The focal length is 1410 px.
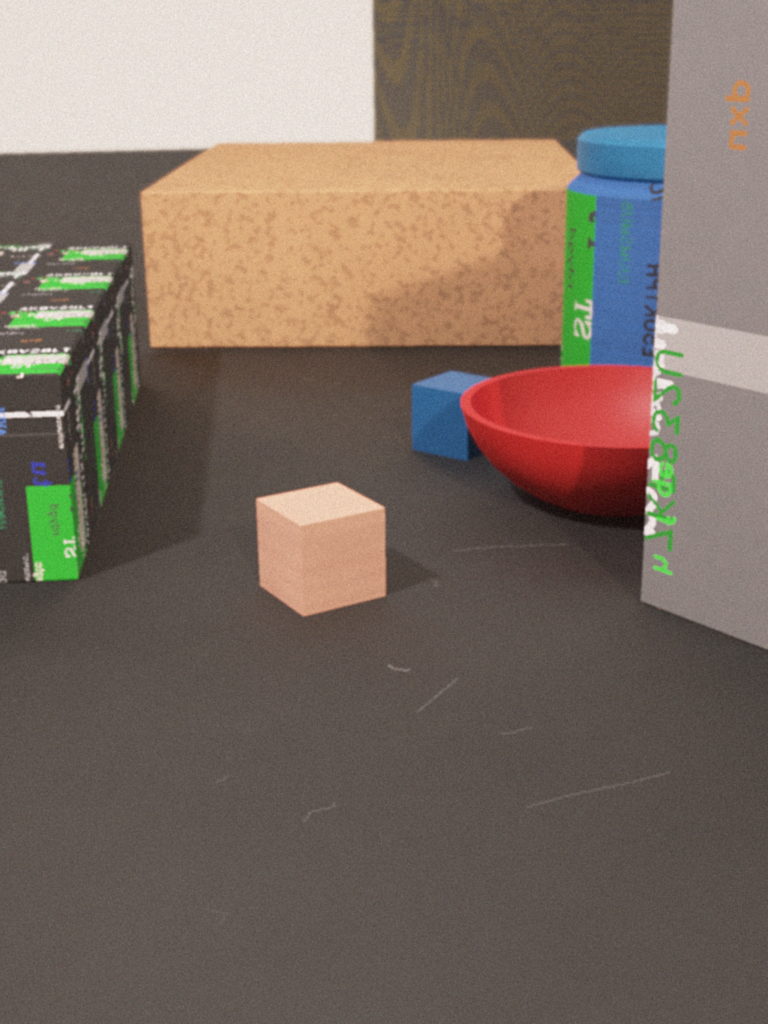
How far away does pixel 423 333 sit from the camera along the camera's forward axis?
65.3 cm

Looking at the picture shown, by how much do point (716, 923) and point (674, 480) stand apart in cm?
13.7

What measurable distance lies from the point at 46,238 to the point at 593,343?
1.863ft

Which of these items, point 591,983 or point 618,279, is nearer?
point 591,983

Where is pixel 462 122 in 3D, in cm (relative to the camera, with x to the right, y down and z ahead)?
(30.3, -150.3, 544.2)

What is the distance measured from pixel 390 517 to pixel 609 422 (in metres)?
0.095

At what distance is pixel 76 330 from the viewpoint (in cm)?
42.0

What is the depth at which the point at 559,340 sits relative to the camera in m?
0.653

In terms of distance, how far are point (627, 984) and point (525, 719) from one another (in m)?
0.091

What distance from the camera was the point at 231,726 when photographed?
0.311m

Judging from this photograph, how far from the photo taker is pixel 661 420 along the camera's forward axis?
353 mm

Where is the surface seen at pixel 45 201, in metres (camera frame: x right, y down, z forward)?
(-0.284, -0.261, 1.184)

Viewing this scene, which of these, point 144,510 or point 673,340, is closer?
point 673,340

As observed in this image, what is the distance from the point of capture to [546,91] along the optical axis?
5047 mm

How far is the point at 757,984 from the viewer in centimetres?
22.7

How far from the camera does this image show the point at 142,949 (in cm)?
23.7

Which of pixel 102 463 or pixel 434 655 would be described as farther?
pixel 102 463
